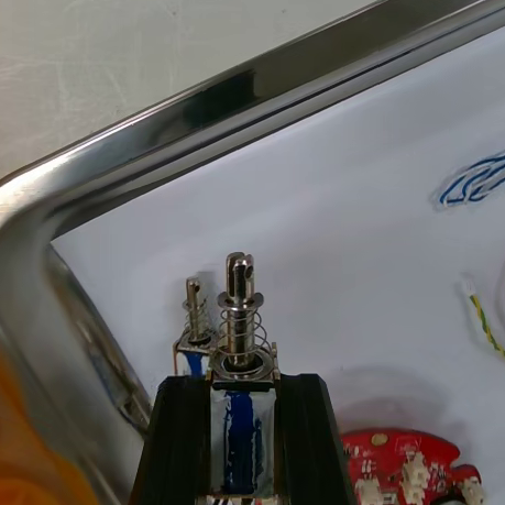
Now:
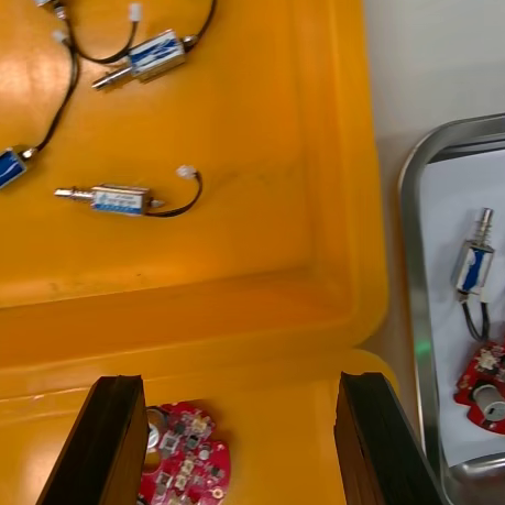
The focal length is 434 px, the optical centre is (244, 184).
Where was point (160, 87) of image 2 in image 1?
out of view
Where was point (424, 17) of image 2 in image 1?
out of view
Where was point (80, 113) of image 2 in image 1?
out of view
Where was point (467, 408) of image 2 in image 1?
out of view
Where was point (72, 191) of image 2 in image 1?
out of view
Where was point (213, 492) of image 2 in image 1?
out of view
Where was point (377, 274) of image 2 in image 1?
out of view
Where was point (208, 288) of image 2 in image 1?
out of view
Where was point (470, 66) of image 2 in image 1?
[87, 45]
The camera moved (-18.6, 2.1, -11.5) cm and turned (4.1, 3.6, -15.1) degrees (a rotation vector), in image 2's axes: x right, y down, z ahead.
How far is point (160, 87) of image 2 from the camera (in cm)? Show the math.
Match in image 1: out of view, so can't triangulate
Depth ≈ 24.8 cm
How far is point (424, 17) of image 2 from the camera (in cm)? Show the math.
Match in image 1: out of view, so can't triangulate
Depth ≈ 25.5 cm
